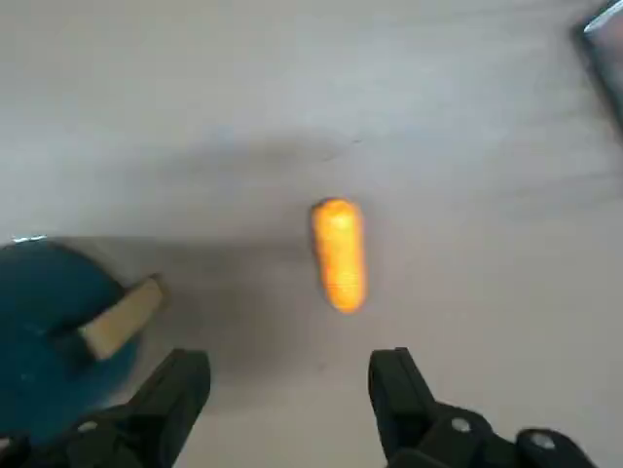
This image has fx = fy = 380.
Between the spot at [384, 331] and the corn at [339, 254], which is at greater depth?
spot at [384, 331]

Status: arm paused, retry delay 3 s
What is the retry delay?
3 s

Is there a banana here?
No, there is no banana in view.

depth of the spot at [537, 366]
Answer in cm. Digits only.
48.7

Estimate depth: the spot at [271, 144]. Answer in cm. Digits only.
41.3

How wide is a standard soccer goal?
A standard soccer goal is 7.32 metres wide.

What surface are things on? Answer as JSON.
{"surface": "smooth light grey surface"}

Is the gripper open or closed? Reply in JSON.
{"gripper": "open"}

